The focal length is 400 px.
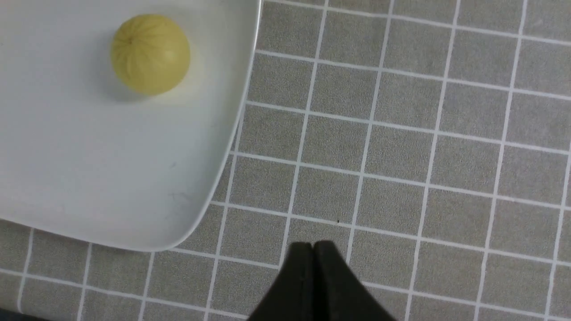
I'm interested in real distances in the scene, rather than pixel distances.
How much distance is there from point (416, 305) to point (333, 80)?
17.9 centimetres

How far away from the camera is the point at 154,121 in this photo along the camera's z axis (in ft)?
1.007

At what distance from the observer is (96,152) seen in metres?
0.308

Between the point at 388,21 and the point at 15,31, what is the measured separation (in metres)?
0.287

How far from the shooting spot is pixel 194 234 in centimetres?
31.0

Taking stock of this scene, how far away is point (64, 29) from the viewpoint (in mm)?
312

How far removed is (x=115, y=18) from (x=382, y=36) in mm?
204

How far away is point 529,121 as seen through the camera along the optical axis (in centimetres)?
30.0

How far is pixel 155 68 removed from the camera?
273 millimetres

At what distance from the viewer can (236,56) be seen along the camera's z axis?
0.986 feet

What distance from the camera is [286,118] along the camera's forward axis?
309mm

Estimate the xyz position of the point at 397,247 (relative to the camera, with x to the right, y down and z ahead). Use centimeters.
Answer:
(7.7, 5.9, 30.1)

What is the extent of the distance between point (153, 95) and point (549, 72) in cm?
29.1

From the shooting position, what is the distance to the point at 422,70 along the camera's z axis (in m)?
0.305

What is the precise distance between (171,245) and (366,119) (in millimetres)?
169

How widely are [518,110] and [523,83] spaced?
21mm

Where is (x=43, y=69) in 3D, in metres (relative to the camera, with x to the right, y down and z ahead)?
(-0.192, -0.075, 0.312)

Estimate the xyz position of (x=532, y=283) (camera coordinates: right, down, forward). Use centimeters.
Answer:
(17.4, 8.4, 29.6)
